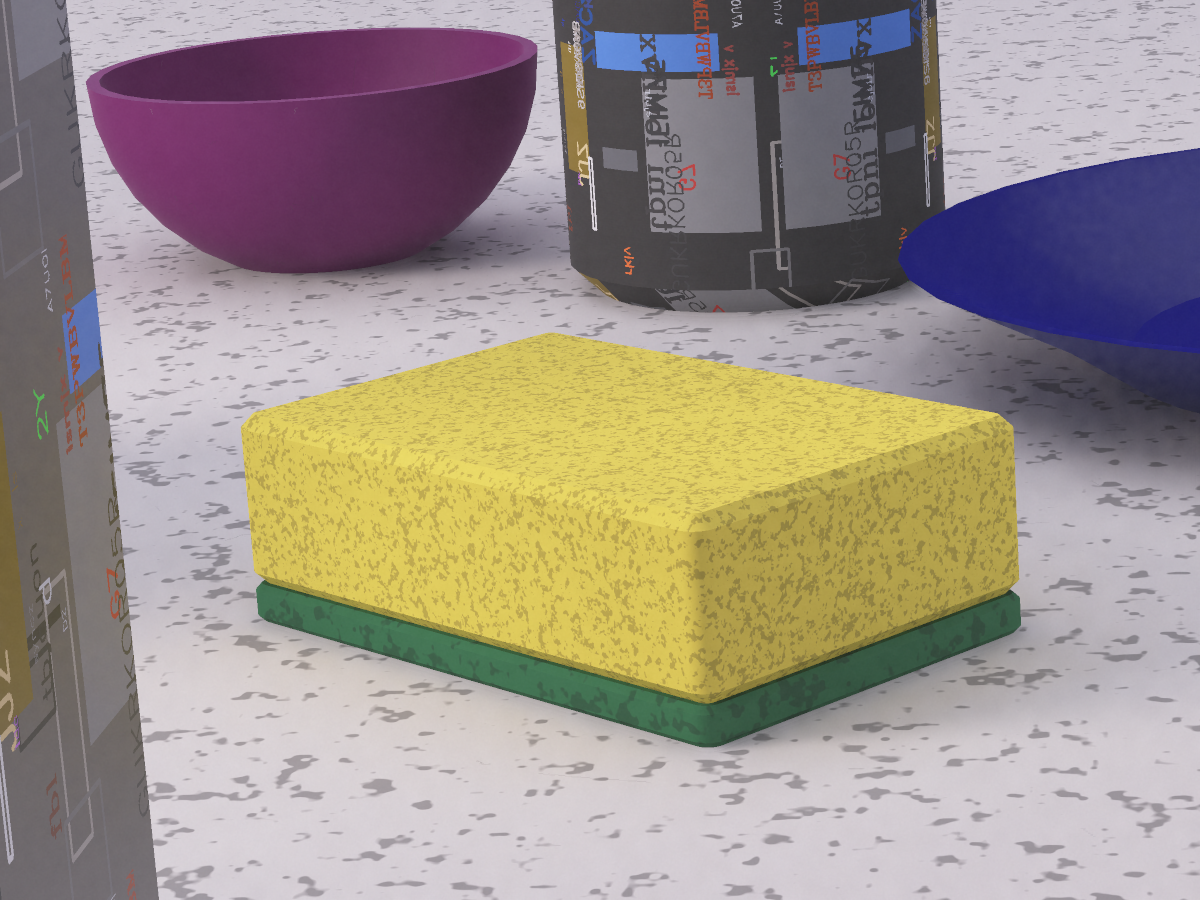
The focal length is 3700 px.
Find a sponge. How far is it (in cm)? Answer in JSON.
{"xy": [637, 531], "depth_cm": 50.2}
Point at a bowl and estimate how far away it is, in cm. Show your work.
Pixel: (318, 150)
Endpoints: (114, 167), (523, 136)
Size in the image = sqrt((523 - 114)**2 + (167 - 136)**2) = 410 px
Actual size ~ 9.1 cm
Depth = focal length * actual size / size in the image = 3700 * 9.1 / 410 = 82.1 cm
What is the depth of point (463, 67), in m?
0.869
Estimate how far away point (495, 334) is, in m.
0.753
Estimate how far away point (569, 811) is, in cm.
48.3
